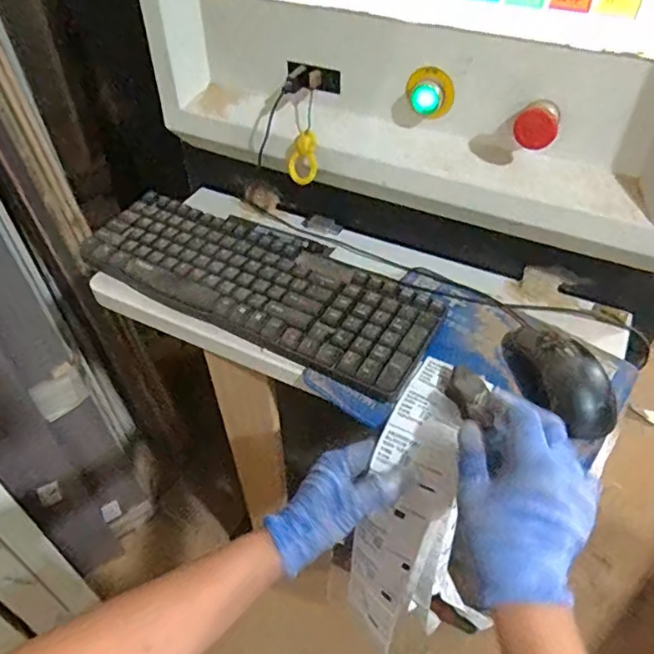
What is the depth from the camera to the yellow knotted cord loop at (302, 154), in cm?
54.0
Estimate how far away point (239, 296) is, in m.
0.545
